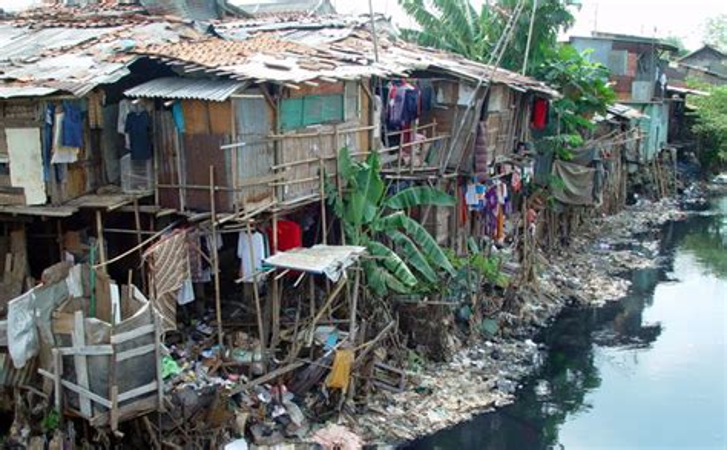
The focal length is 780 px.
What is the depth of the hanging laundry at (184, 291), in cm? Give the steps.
Edges: (185, 279), (185, 304)
Actual size: about 36.5 cm
Size in the image = 304 - 279 = 25 px
Depth = focal length * actual size / size in the image = 780 * 36.5 / 25 = 1138.8 cm
